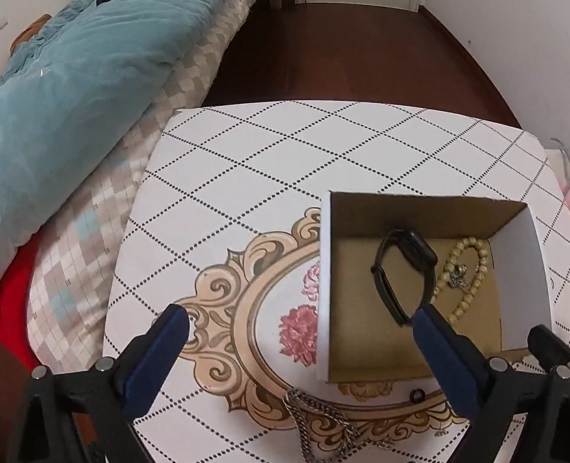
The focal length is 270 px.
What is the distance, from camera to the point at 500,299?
186 mm

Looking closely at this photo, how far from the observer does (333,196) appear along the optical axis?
6.88 inches

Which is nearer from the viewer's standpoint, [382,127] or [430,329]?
[430,329]

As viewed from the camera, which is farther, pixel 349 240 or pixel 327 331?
pixel 349 240

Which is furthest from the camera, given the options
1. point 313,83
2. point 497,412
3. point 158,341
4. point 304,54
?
point 304,54

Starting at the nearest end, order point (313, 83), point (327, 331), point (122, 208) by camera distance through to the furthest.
point (327, 331), point (122, 208), point (313, 83)

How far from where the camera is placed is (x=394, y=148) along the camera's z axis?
0.269 metres

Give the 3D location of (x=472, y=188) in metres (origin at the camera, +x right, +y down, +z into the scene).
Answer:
(0.202, -0.045, 0.240)

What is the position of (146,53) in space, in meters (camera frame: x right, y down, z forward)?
(-0.176, -0.219, 0.254)

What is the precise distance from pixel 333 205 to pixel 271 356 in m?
0.123

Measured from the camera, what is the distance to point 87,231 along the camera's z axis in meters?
0.238

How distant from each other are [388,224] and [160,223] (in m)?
0.213

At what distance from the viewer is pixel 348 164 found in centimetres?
26.4

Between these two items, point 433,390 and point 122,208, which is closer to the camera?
point 433,390

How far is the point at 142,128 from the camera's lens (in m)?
0.309

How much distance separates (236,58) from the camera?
1116 millimetres

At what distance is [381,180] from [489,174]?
0.143 meters

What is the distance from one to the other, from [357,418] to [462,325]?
0.116 m

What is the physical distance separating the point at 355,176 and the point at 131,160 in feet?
0.868

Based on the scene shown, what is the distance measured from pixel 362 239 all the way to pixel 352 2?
2.054 meters

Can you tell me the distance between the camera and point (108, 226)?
25.7cm

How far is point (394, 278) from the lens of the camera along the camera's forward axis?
0.211 metres

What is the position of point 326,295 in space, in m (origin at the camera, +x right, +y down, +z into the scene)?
(0.022, 0.035, 0.145)
